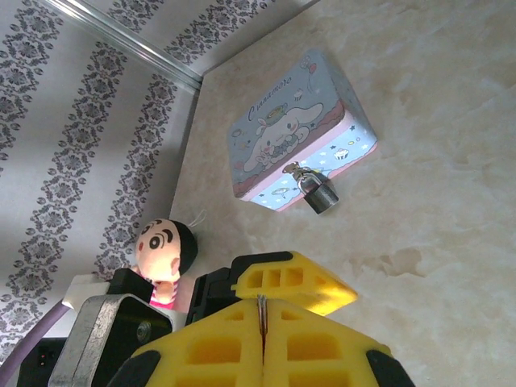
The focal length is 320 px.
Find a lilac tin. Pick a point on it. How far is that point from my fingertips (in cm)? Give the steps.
Where the fingertips would meet: at (260, 316), depth ≈ 9.3 cm
Lilac tin: at (309, 121), depth ≈ 34.9 cm
Forward = object depth - fingertip depth = 34.9 - 9.3 = 25.6 cm
Right of the fingertips ≈ 5.6 cm
Down from the fingertips ≈ -11.8 cm
Total distance = √(forward² + right² + down²) = √(25.6² + 5.6² + (-11.8)²) = 28.7 cm
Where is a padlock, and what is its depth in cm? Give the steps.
Location: (321, 197)
Edges: (300, 175), (329, 207)
Span in the image = √((329 - 300)² + (207 - 175)²) = 43 px
Actual span ≈ 5.0 cm
Distance from the camera = focal length × actual span / span in the image = 320 × 5.0 / 43 = 37.2 cm
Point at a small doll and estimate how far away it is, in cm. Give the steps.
Location: (165, 243)
Edges: (135, 249), (184, 272)
Span in the image = √((184 - 135)² + (272 - 249)²) = 54 px
Actual span ≈ 9.2 cm
Distance from the camera = focal length × actual span / span in the image = 320 × 9.2 / 54 = 54.5 cm
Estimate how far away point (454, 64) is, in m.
0.32
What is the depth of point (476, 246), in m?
0.26
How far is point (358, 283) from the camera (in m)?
0.33
